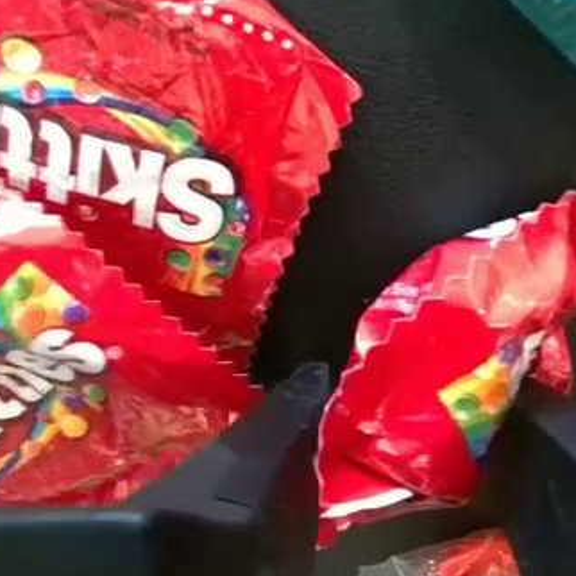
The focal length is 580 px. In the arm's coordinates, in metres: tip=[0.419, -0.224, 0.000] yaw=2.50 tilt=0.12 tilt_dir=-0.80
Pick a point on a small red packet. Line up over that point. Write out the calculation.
Small red packet: pixel (464, 385)
Where the gripper would land: (415, 384)
Gap right in the picture ≈ 0.007 m
Gap up in the picture ≈ 0.016 m
Picture right, in the arm's axes = (cos(yaw), sin(yaw)) = (cos(2.50), sin(2.50)) = (-0.801, 0.598)
Picture up, in the arm's axes = (-sin(yaw), cos(yaw)) = (-0.598, -0.801)
Move = gap right × picture right + gap up × picture up = 0.007 × (-0.801, 0.598) + 0.016 × (-0.598, -0.801) = (-0.015, -0.009) m
Target = tip + move = (0.419, -0.224) + (-0.015, -0.009) = (0.404, -0.233) m
Length of the move = √((-0.015)² + (-0.009)²) = 0.017 m
Lined up to begin with (within 0.02 m)? 0.017 < 0.02, so yes
